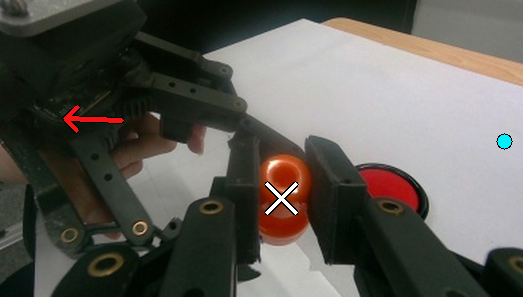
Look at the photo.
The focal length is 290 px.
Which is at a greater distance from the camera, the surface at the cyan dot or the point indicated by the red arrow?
the surface at the cyan dot
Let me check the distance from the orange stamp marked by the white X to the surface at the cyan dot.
28.0 cm
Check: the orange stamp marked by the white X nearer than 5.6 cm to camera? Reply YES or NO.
NO
